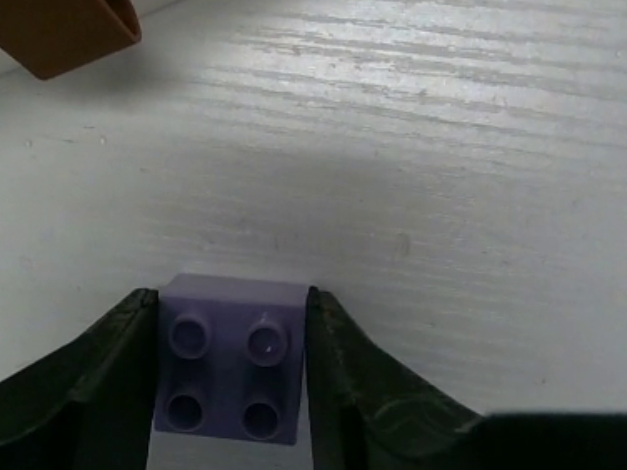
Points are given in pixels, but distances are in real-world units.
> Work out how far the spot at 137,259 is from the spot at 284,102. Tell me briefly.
Just about 5.1cm.
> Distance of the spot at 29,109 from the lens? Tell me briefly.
15.0cm.
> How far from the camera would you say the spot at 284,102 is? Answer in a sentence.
It's about 14.8cm away.
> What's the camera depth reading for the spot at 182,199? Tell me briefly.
Close to 15.1cm.
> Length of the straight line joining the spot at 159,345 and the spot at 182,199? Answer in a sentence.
My estimate is 3.6cm.
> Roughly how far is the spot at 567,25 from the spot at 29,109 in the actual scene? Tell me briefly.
About 12.3cm, straight-line.
